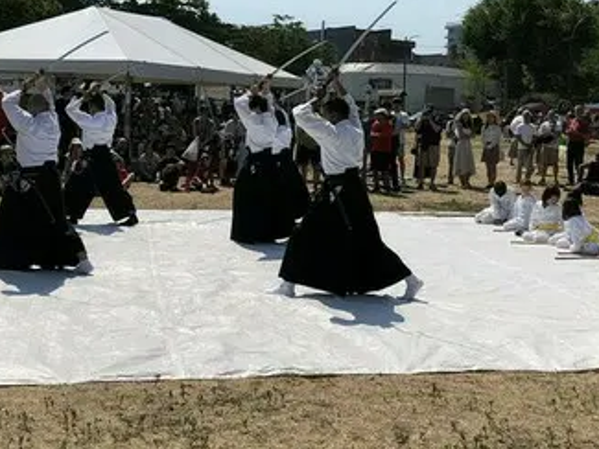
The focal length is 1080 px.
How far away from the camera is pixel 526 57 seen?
57112 millimetres

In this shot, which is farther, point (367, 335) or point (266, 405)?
point (367, 335)

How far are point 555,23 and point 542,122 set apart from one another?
126 feet

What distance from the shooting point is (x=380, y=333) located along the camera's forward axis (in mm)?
6573

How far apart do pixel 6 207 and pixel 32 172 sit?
1.11 feet

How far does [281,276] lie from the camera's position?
777 cm

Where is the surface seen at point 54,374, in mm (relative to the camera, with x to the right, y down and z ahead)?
(-1252, 765, 5579)

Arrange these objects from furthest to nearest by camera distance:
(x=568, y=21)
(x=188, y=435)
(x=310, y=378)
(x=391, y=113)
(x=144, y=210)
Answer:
(x=568, y=21) → (x=391, y=113) → (x=144, y=210) → (x=310, y=378) → (x=188, y=435)

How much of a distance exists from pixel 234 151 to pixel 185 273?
8860mm

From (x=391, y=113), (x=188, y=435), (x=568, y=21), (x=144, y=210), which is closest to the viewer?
(x=188, y=435)

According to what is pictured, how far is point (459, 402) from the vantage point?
5.33 metres

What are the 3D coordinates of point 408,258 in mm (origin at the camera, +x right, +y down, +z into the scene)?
(972, 302, 9667)

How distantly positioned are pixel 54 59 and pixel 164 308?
990 centimetres

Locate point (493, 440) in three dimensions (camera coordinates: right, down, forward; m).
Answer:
(0.84, 0.94, 4.73)

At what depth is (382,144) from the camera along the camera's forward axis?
1663cm

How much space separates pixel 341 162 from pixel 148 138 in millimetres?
11125

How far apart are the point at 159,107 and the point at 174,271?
39.3ft

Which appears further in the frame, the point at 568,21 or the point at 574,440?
the point at 568,21

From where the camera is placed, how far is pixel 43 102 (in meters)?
8.40

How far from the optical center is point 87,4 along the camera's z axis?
39.1 m

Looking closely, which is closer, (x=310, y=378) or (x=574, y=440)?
(x=574, y=440)

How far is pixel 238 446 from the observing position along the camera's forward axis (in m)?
4.60

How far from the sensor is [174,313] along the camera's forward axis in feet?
23.1
